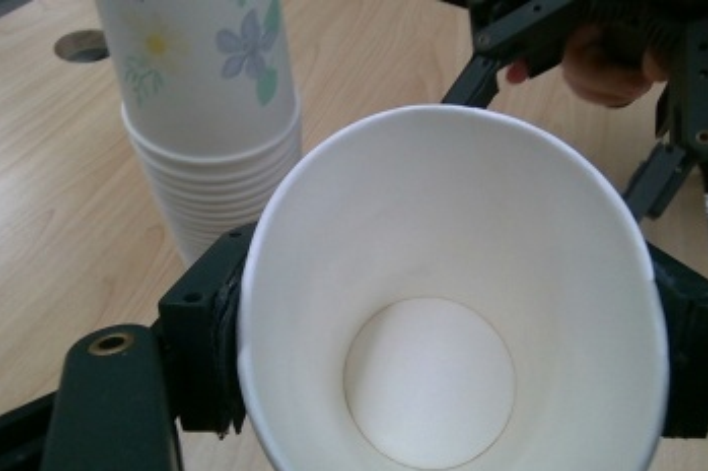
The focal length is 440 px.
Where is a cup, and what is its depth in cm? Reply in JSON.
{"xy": [437, 335], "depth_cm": 12.1}
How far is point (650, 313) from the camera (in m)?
0.071
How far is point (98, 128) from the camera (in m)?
0.312
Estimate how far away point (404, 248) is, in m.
0.107
